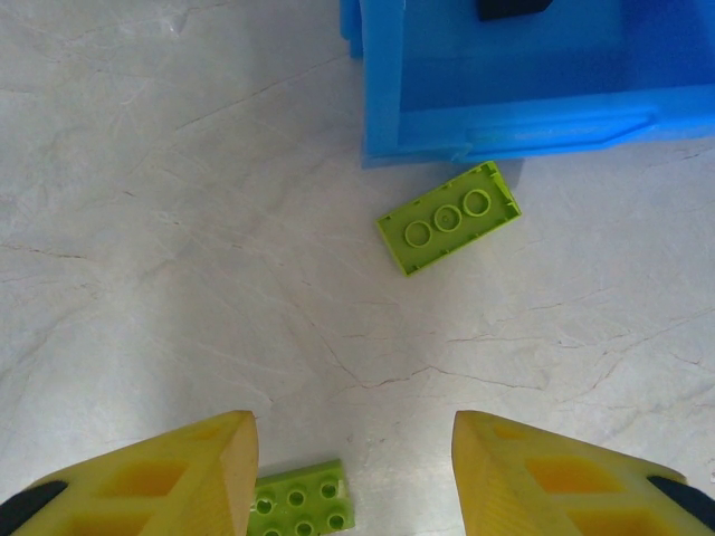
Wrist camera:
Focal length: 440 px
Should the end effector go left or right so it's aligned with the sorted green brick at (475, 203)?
right
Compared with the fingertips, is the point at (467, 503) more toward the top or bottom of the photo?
bottom
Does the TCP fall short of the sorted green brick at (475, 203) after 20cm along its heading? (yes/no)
no
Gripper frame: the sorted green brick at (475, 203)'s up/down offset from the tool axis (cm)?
up: 0.7cm
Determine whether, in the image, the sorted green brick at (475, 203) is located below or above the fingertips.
above
